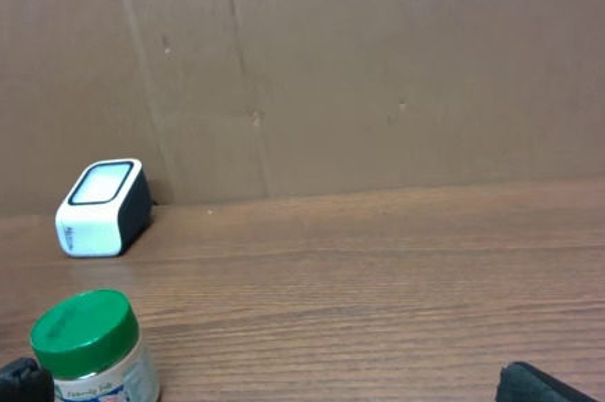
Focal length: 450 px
From which side should air be blown at the jar to move it away from the photo's middle, right or left? Format: JSON
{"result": "right"}

Which of the scanner or the jar would a ball rolled straight from the camera at constant speed take longer to hit, if aimed at each in turn? Format: JSON
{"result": "the scanner"}

Which is safer from a crop that removes the top part of the photo, the scanner or the jar? Format: JSON
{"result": "the jar"}

To touch the scanner, would the camera have to travel farther than the jar is from it? Format: JSON
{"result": "yes"}

If the camera wanted to lean toward the jar, which way would it lean, left or right? Format: JSON
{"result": "left"}

